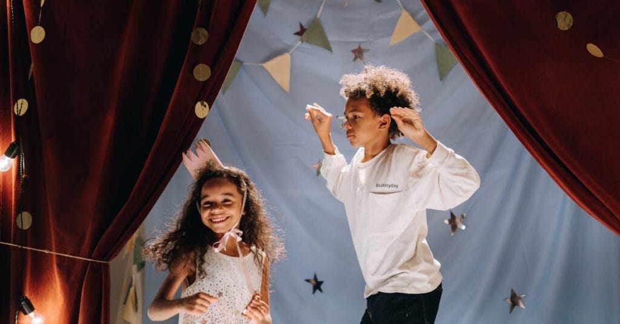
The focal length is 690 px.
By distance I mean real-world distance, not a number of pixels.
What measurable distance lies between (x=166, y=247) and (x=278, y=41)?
139 cm

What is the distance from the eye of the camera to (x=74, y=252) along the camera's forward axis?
247 cm

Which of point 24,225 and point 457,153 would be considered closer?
point 24,225

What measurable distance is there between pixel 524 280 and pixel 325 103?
1365 millimetres

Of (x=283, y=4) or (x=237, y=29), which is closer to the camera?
(x=237, y=29)

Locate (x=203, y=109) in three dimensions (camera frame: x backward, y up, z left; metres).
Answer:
(-2.50, 0.19, 0.38)

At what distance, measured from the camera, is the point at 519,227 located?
351 cm

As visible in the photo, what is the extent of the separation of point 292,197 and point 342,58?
0.79 meters

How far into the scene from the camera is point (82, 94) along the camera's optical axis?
2557 millimetres

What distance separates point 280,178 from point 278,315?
71 centimetres

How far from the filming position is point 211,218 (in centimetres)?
268

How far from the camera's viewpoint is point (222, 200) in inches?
107

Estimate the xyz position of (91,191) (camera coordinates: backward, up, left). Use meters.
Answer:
(-2.50, -0.10, 0.79)

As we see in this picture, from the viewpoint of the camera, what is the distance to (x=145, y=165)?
2.48 meters

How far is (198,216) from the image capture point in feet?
9.21

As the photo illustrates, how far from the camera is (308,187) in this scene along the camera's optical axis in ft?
12.1

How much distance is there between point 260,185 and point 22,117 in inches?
54.0

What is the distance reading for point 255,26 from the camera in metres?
3.62

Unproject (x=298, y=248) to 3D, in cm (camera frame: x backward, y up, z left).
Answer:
(-365, -46, 6)

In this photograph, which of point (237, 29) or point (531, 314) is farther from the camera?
point (531, 314)

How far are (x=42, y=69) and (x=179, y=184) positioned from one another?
3.78 ft
